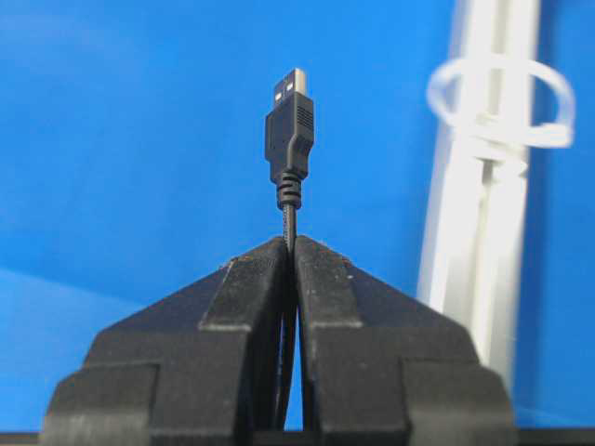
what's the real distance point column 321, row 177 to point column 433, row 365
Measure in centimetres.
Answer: 17.8
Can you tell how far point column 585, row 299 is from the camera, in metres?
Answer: 0.235
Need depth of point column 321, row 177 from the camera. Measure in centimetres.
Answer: 25.5
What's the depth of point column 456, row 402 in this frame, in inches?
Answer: 3.1
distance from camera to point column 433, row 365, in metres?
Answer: 0.082
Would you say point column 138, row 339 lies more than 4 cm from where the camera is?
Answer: Yep
